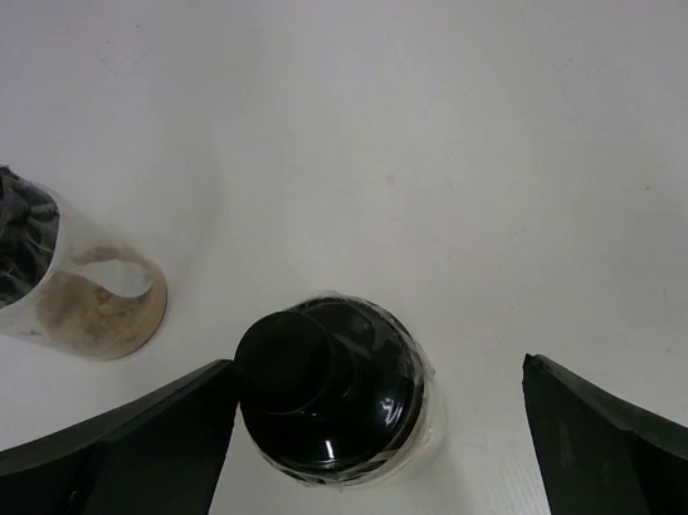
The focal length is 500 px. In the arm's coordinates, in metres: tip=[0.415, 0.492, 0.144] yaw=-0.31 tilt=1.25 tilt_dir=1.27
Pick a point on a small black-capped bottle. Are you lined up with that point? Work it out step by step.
Small black-capped bottle: pixel (342, 411)
Going straight down, the gripper lands at: (380, 369)
Gap right in the picture: about -0.009 m
Gap up in the picture: about -0.015 m
Picture right, in the arm's axes = (cos(yaw), sin(yaw)) = (cos(-0.31), sin(-0.31)) = (0.952, -0.305)
Picture up, in the arm's axes = (-sin(yaw), cos(yaw)) = (0.305, 0.952)
Move = gap right * picture right + gap up * picture up = -0.009 * (0.952, -0.305) + (-0.015) * (0.305, 0.952) = (-0.013, -0.012) m
Goal = tip + move = (0.415, 0.492) + (-0.013, -0.012) = (0.402, 0.480) m
Length of the move = sqrt((-0.013)^2 + (-0.012)^2) = 0.018 m
Lined up (within 0.02 m)? 0.018 < 0.02, so yes
